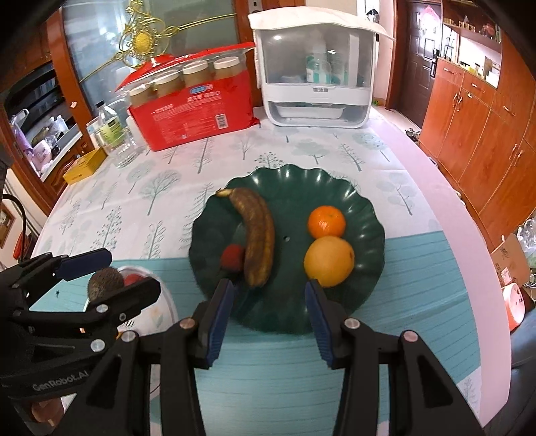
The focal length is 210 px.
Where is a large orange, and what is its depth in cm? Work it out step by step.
Position in the image: (326, 220)
Edges: (307, 223), (345, 220)
Apparent span = √((345 − 307)² + (223 − 220)²) = 38 px
Actual span ≈ 4.5 cm
Depth = focal length × actual span ÷ apparent span = 210 × 4.5 ÷ 38 = 24.9 cm
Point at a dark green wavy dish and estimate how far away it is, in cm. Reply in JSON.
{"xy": [293, 191], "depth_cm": 29.6}
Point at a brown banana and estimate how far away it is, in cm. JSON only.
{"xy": [248, 203], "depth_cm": 25.2}
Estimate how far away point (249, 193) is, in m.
0.261
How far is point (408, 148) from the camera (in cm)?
37.5
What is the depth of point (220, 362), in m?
0.180
